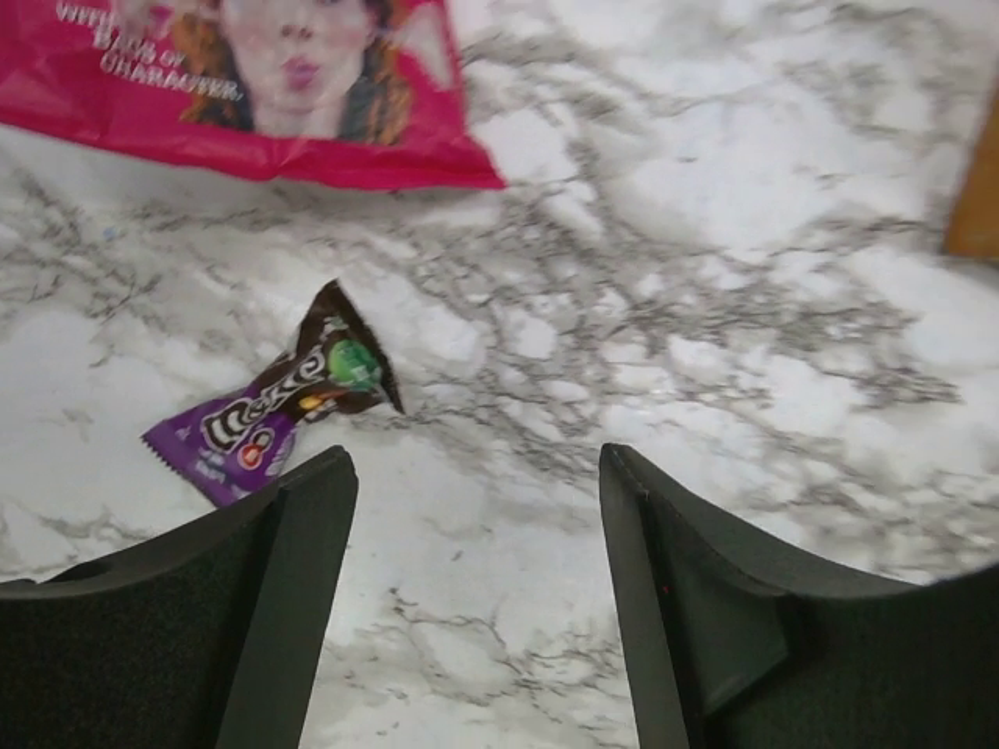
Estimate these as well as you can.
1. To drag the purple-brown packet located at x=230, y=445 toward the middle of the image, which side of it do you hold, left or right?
right
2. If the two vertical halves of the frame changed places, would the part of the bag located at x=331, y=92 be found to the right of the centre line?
yes
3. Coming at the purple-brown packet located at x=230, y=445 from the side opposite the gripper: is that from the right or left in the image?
left
